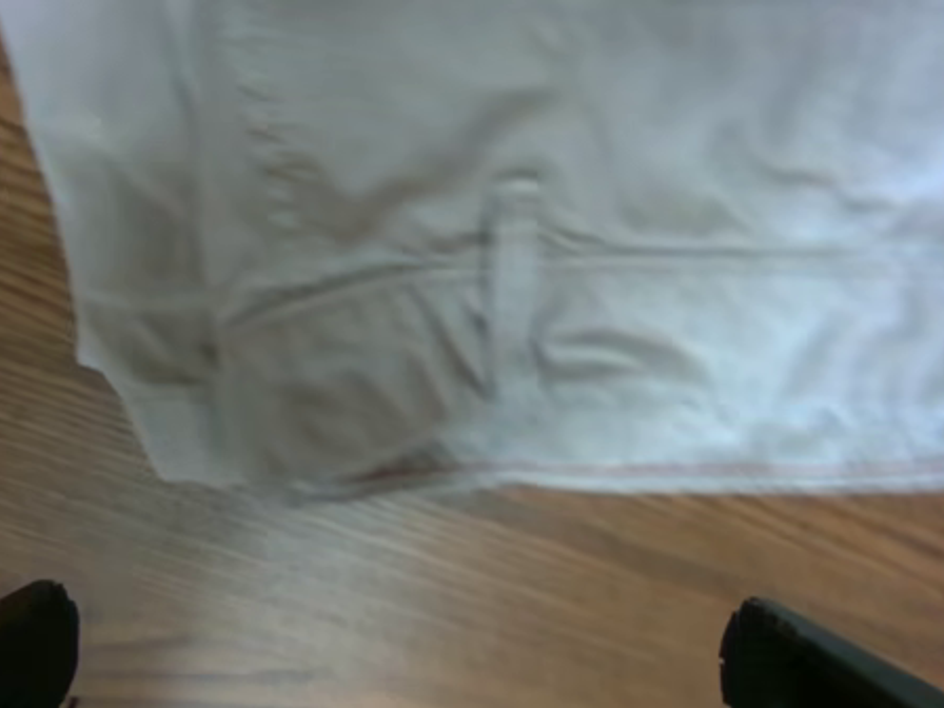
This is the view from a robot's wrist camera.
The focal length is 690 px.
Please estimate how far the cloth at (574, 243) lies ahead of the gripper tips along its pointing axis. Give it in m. About 0.12 m.
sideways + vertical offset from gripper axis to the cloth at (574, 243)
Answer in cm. Right by 5 cm, up by 2 cm.
